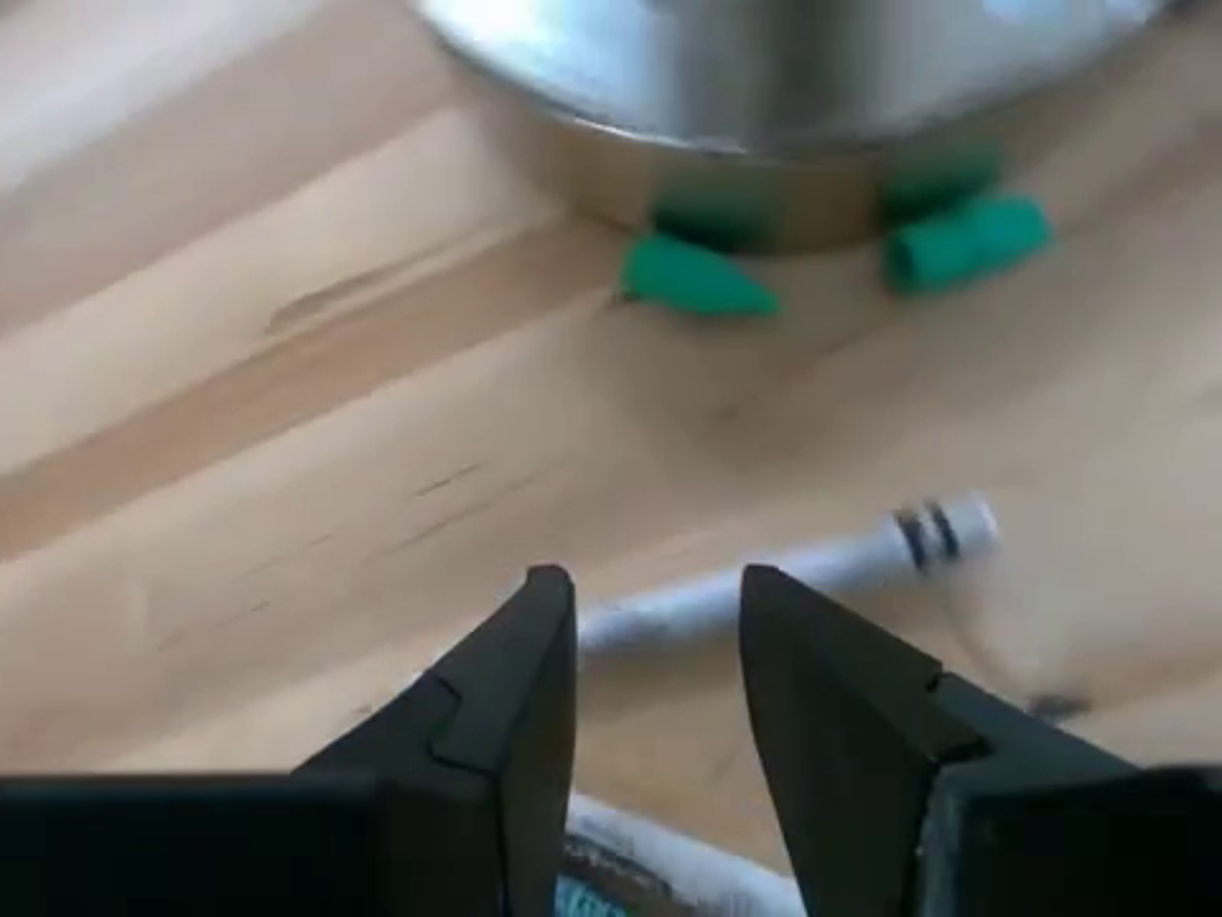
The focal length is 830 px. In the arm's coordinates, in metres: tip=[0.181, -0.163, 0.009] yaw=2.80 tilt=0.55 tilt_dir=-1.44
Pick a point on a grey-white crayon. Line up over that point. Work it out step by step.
Grey-white crayon: at (866, 556)
Spot straight below the gripper: (697, 592)
Offset right in the image ≈ 0.026 m
Offset up in the image ≈ 0.006 m
Image right, in the arm's axes = (cos(yaw), sin(yaw)) = (cos(2.80), sin(2.80)) = (-0.942, 0.335)
Image up, in the arm's axes = (-sin(yaw), cos(yaw)) = (-0.335, -0.942)
Move = offset right × image right + offset up × image up = 0.026 × (-0.942, 0.335) + 0.006 × (-0.335, -0.942) = (-0.027, 0.003) m
Goal = tip + move = (0.181, -0.163) + (-0.027, 0.003) = (0.154, -0.160) m
Distance to move = √((-0.027)² + 0.003²) = 0.027 m
Lined up to begin with (within 0.02 m)? 0.027 ≥ 0.02, so no
